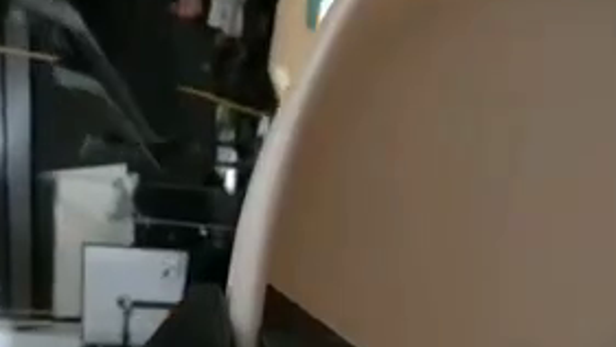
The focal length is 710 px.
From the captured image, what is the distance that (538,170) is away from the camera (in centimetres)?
16.3

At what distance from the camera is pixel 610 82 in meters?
0.170

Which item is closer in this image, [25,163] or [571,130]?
[571,130]

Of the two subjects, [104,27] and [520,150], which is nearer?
[520,150]

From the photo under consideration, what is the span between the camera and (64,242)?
428.3 cm

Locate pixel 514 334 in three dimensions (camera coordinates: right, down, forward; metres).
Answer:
(0.043, 0.034, 0.161)

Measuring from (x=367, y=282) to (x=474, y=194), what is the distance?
32 mm

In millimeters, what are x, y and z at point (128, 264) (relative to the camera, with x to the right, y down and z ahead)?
(-1124, 568, 4311)

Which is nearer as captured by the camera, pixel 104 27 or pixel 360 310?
pixel 360 310

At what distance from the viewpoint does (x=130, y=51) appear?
0.253 m

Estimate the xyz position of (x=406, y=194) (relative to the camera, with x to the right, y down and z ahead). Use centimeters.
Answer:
(1.8, 0.4, 14.3)

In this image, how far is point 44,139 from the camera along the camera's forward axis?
4.164 meters

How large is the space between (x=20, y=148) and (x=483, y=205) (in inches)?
172.69

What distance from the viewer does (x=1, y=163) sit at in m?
4.152

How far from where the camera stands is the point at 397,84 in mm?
139

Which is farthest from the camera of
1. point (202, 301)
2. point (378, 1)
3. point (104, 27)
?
point (104, 27)

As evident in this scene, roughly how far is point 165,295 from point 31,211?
99.3 cm

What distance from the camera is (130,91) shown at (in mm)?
253

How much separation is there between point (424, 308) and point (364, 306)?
1.6cm

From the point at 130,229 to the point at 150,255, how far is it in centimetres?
20.8

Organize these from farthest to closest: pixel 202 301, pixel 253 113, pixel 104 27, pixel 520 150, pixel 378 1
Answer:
pixel 253 113 > pixel 104 27 > pixel 520 150 > pixel 378 1 > pixel 202 301

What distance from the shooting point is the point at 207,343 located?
81 mm

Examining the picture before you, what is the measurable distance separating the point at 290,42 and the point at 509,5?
272.7cm
